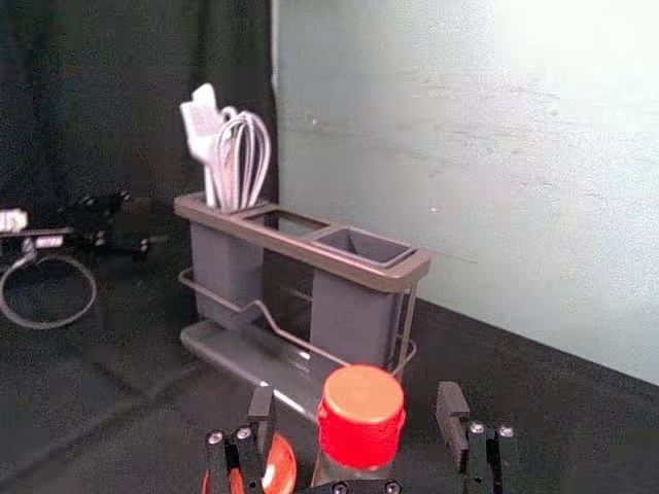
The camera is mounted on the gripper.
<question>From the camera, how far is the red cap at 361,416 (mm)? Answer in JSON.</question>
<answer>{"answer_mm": 129}</answer>
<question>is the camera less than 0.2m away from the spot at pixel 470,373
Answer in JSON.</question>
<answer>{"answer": false}</answer>
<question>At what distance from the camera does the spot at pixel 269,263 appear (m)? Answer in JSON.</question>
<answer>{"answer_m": 0.641}</answer>
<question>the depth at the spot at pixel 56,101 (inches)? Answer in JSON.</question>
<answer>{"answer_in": 29.1}</answer>
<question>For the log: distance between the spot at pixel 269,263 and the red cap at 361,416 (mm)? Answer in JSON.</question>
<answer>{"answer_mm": 523}</answer>
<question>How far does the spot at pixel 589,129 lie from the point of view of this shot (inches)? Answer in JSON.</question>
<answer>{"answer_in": 25.0}</answer>
